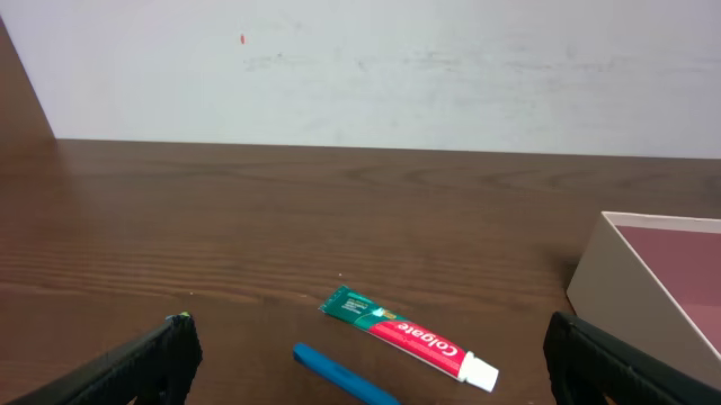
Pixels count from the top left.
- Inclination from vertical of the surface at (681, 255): 0°
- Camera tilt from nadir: 58°
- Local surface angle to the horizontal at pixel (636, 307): 90°
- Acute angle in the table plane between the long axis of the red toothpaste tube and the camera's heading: 53°
